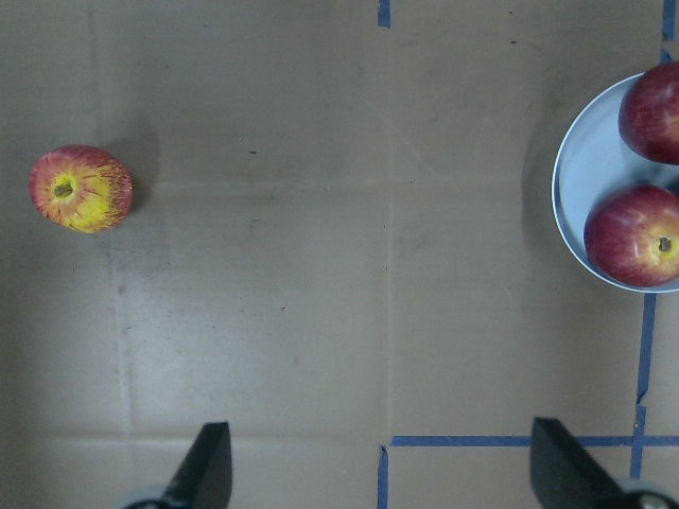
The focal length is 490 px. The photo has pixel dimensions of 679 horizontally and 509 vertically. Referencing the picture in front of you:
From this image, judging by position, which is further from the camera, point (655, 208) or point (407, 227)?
point (407, 227)

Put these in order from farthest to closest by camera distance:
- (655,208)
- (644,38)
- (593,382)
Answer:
(593,382) → (644,38) → (655,208)

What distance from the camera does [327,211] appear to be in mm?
437

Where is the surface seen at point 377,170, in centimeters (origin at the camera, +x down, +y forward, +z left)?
(-7.5, 43.0, -3.2)

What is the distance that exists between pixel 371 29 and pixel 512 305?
0.270 metres

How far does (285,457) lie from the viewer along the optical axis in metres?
0.471

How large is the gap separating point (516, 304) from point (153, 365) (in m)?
0.339

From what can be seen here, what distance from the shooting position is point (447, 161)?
1.403ft

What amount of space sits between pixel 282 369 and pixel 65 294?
213 mm

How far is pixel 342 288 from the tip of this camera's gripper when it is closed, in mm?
287

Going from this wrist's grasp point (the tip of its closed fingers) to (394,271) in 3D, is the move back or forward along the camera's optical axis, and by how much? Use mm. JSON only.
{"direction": "forward", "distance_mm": 282}

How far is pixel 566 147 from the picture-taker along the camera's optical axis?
41.3 centimetres

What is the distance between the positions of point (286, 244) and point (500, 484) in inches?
11.95

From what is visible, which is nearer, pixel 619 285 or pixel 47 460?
pixel 619 285

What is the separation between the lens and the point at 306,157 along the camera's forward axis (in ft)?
1.414

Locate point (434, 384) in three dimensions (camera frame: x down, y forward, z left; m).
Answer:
(0.119, 0.455, -0.086)

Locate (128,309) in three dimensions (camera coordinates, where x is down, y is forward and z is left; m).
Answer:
(0.049, 0.454, 0.196)

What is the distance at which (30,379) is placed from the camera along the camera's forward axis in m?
0.467

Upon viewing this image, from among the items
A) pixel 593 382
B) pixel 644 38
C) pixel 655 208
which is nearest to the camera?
pixel 655 208

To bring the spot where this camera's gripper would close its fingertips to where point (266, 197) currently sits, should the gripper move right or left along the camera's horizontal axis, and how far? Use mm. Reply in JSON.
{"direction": "left", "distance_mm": 78}

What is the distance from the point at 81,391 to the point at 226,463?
39.4 centimetres

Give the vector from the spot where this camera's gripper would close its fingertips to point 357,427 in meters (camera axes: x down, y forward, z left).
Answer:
(0.104, 0.303, -0.003)

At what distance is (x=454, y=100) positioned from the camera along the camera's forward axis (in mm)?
420

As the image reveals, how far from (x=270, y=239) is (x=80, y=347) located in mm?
208

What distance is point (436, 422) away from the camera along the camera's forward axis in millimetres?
461

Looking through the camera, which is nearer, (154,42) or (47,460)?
(154,42)

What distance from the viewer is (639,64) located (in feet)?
1.349
